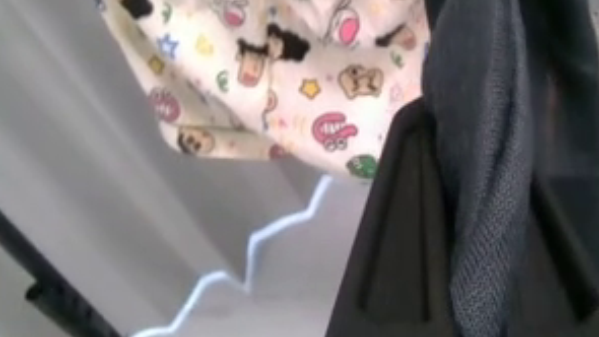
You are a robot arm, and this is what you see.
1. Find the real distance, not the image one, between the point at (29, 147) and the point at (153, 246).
0.37 meters.
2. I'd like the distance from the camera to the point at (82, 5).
1.24 meters.
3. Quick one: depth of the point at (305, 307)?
1.51 meters.
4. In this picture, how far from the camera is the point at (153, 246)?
1.55 meters.
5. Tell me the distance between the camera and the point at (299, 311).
1.51 meters.
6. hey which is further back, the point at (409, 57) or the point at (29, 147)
The point at (29, 147).
